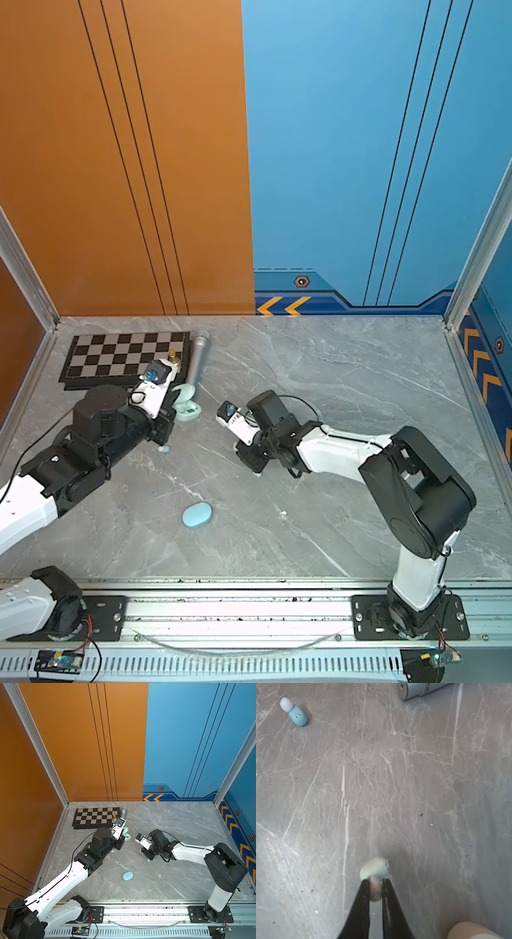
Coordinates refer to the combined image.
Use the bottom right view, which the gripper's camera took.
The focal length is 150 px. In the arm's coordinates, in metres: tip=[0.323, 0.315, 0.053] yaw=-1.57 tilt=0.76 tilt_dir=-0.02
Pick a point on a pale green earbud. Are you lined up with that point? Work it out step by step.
Pale green earbud: at (375, 868)
Going straight down, the gripper lands at: (374, 886)
Gap right in the image ≈ 0.001 m
Gap up in the image ≈ 0.010 m
Image right, in the arm's axes = (cos(yaw), sin(yaw)) = (cos(-1.57), sin(-1.57)) = (0.001, -1.000)
Image up, in the arm's axes = (-sin(yaw), cos(yaw)) = (1.000, 0.001)
Move = gap right · image right + gap up · image up = 0.001 · (0.001, -1.000) + 0.010 · (1.000, 0.001) = (0.010, -0.001) m
Target = tip + move = (0.323, 0.315) + (0.010, -0.001) = (0.333, 0.314) m
Length of the move = √(0.010² + (-0.001)²) = 0.010 m
Lined up (within 0.02 m)? 0.010 < 0.02, so yes
